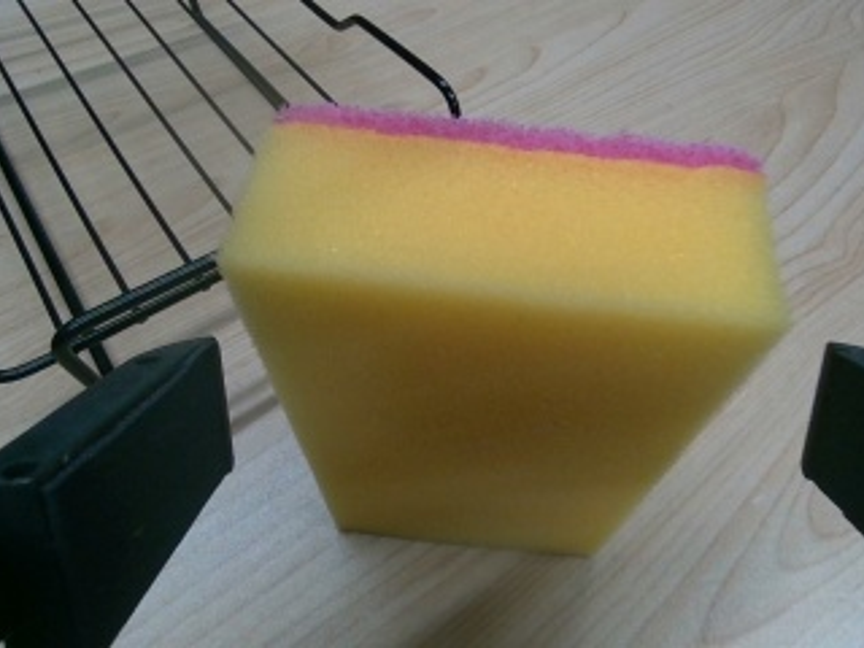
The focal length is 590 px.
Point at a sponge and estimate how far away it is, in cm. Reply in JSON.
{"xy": [506, 287], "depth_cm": 7.0}
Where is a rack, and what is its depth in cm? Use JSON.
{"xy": [85, 322], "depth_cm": 13.7}
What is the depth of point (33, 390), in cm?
17.6
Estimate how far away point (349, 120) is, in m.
0.08
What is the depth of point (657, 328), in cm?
7.1
